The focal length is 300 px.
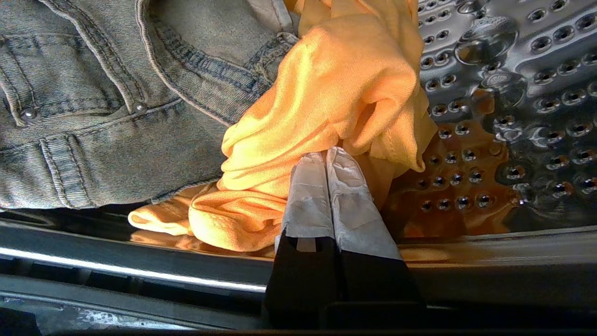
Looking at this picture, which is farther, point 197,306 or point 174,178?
point 174,178

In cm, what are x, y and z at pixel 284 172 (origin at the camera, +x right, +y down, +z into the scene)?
(-0.8, 0.2, 13.5)

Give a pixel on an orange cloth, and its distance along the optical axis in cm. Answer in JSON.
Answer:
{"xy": [327, 93], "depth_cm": 11.5}

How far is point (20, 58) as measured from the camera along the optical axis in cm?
15.6

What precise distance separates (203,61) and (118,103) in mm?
55

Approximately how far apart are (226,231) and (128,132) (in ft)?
0.273

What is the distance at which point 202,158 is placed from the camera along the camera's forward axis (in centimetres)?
17.6

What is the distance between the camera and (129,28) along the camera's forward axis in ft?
0.578

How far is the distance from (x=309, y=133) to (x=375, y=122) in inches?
1.14

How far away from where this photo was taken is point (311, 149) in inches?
4.89

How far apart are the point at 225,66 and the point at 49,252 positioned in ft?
0.407

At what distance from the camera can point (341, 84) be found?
11.3 centimetres

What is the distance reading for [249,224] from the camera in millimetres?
148

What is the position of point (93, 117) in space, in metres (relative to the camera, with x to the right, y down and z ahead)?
(-0.113, -0.027, 0.161)

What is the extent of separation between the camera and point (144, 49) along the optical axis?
17.7cm

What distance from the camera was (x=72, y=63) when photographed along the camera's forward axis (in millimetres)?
164
